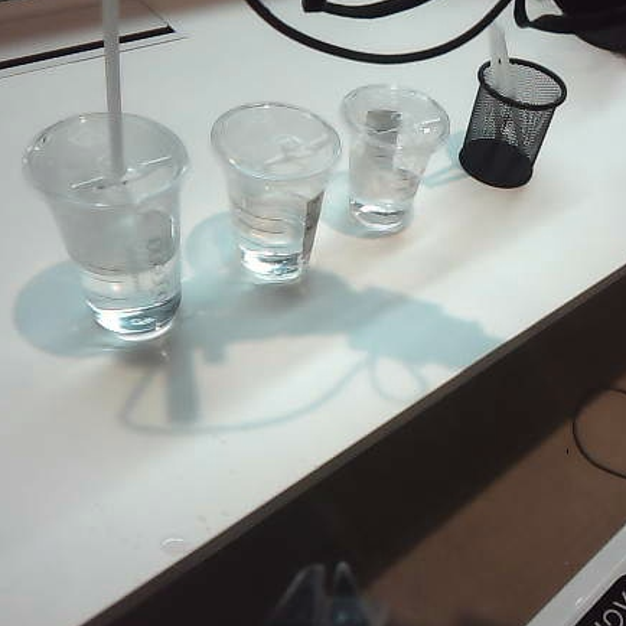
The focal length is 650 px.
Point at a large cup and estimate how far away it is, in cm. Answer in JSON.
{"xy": [117, 222], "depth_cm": 40.6}
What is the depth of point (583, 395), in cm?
143.8
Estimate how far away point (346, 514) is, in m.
1.171
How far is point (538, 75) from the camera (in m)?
0.681
